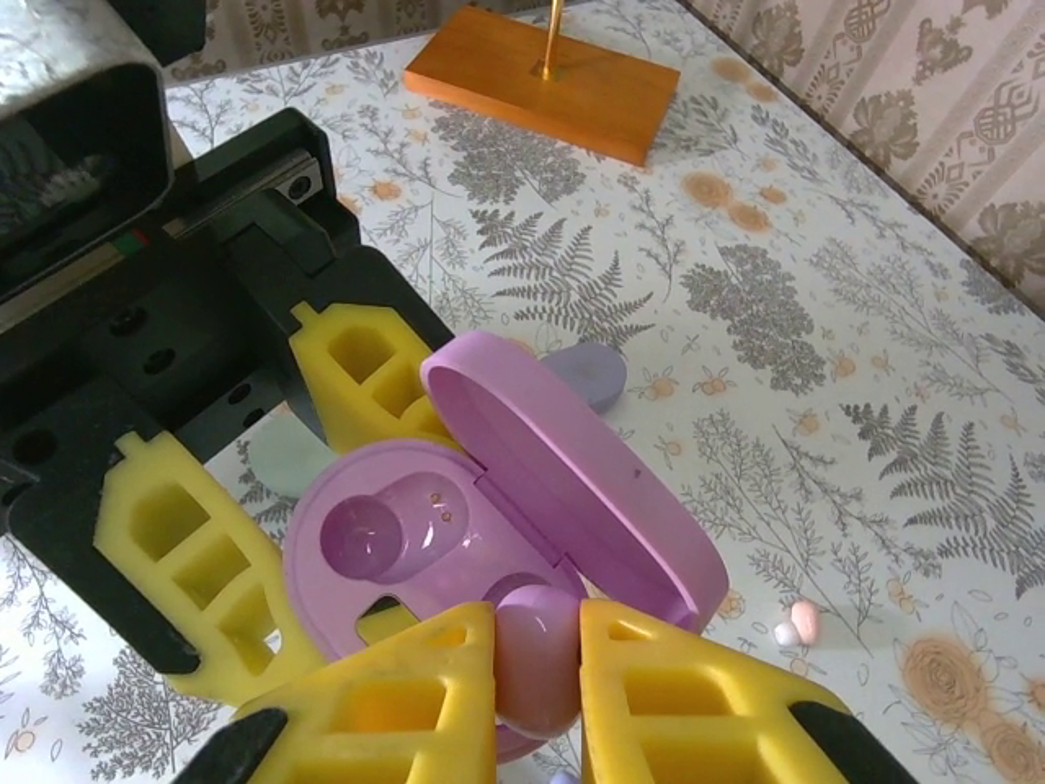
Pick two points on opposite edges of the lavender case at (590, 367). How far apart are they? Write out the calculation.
Actual size ~ 4.2 cm
Edge pixels: (568, 347), (620, 394)
Size in the image = sqrt((620 - 568)**2 + (394 - 347)**2) = 70 px
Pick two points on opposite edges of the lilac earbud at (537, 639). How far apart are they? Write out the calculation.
Actual size ~ 2.0 cm
Edge pixels: (537, 585), (537, 739)
Size in the image = 739 - 585 = 154 px
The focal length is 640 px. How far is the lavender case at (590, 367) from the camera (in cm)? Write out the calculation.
Distance from the camera = focal length * actual size / size in the image = 640 * 4.2 / 70 = 38.4 cm
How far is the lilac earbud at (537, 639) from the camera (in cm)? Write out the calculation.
Distance from the camera = focal length * actual size / size in the image = 640 * 2.0 / 154 = 8.3 cm
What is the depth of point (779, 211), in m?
0.505
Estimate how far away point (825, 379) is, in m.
0.422
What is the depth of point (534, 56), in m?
0.554
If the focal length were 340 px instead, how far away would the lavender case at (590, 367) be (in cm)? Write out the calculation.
Distance from the camera = focal length * actual size / size in the image = 340 * 4.2 / 70 = 20.4 cm
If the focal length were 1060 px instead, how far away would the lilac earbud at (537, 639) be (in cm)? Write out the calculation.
Distance from the camera = focal length * actual size / size in the image = 1060 * 2.0 / 154 = 13.8 cm
